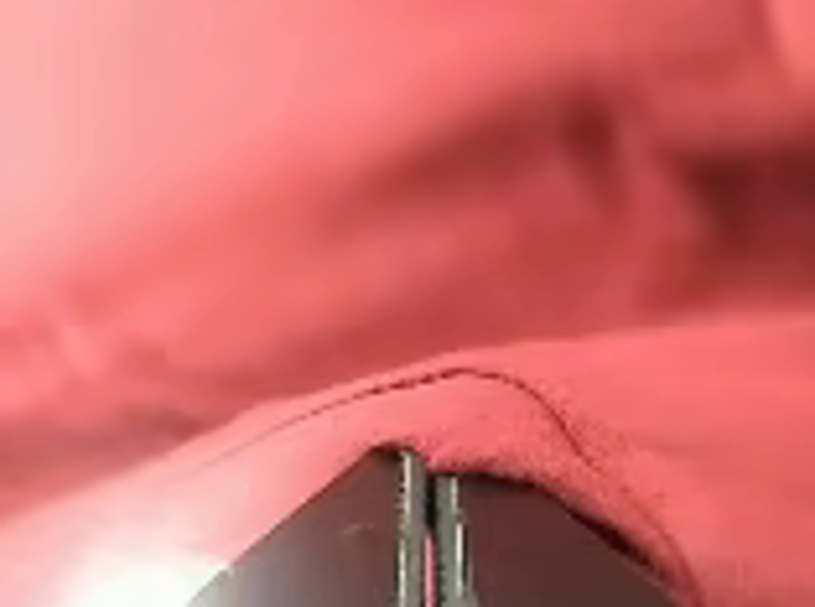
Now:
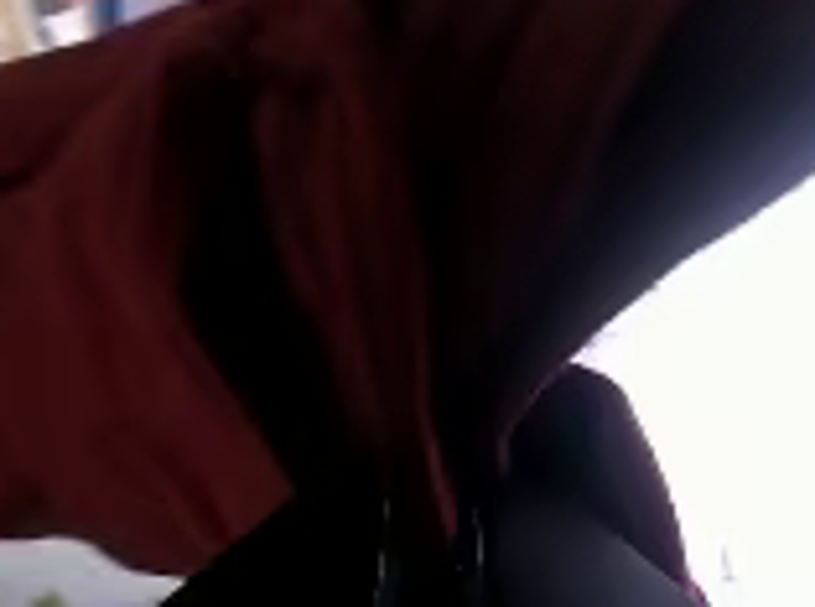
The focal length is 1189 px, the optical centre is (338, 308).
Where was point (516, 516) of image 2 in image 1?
on the gripper
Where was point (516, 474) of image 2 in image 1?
on the gripper
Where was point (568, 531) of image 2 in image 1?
on the gripper
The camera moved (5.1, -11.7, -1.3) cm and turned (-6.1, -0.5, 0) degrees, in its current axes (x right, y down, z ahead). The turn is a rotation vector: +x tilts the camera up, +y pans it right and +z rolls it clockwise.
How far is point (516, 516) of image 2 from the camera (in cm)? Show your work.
In image 1: it moves with the camera, so can't triangulate
Estimated depth: about 13.1 cm
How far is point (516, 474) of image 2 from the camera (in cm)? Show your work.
In image 1: it moves with the camera, so can't triangulate
Estimated depth: about 14.4 cm
